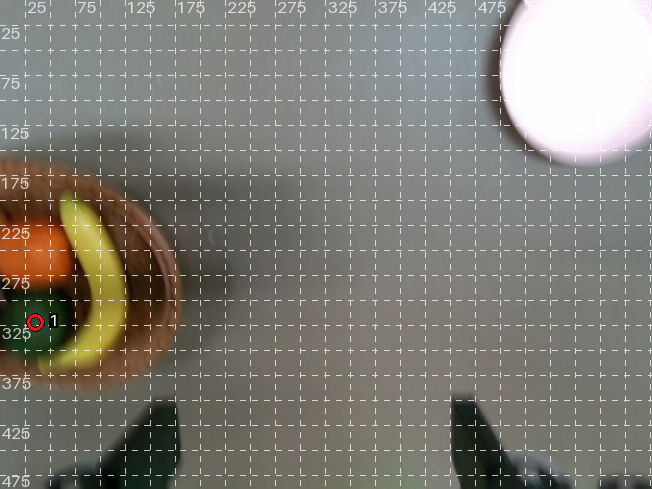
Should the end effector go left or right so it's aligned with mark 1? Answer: Left
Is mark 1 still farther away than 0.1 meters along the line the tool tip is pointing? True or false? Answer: True
